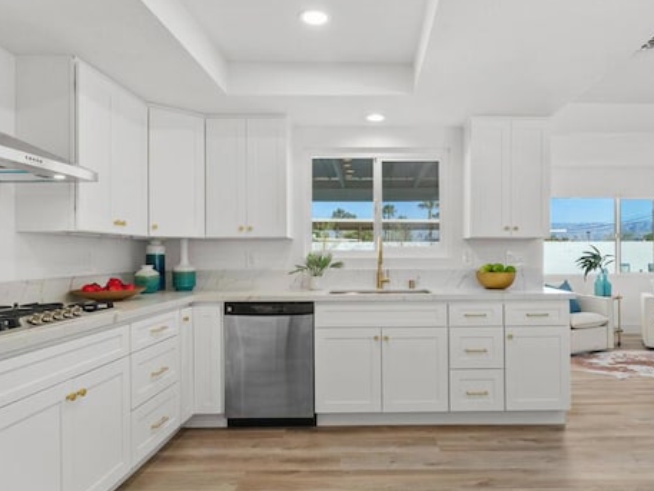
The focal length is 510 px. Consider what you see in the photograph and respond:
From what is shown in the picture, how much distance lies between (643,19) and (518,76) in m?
0.80

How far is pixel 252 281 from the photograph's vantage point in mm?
4099

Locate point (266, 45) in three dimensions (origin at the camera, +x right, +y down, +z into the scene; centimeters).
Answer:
(-36, -123, 319)

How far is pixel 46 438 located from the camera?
2002 mm

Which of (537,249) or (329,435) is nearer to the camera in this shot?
(329,435)

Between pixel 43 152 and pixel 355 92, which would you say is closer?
pixel 43 152

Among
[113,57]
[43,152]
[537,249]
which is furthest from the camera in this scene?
[537,249]

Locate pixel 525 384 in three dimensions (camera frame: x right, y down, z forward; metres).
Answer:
(1.36, 0.95, 3.34)

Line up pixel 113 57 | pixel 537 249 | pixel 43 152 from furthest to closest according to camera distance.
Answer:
pixel 537 249, pixel 113 57, pixel 43 152

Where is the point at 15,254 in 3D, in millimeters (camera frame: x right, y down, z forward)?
(-1590, 46, 2768)

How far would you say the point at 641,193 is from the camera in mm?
7138

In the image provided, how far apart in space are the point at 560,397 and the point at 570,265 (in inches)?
178

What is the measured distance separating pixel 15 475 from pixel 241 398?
5.71ft

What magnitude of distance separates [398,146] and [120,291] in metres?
2.33

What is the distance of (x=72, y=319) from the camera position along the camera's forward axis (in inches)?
88.0

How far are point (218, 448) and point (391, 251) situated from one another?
1951mm

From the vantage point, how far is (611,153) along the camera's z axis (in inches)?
241

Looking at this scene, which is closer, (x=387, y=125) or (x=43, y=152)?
(x=43, y=152)

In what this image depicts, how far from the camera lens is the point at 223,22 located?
290 cm

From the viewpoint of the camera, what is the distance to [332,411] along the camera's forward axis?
3433mm

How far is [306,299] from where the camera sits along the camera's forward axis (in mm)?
3447

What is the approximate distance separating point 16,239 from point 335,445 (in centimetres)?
211

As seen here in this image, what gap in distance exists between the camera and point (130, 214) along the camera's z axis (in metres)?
3.33
